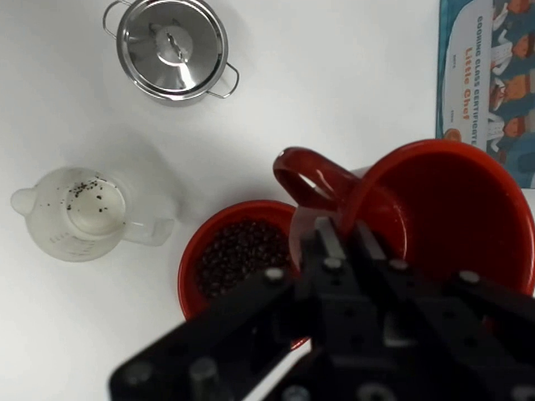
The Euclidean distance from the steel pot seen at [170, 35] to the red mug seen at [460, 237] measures 29.5 centimetres.
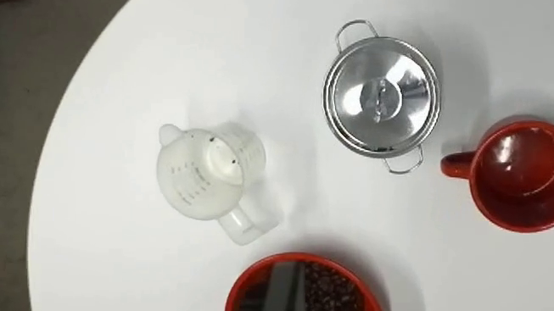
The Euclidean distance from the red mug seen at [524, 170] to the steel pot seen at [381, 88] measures 15.8 centimetres.
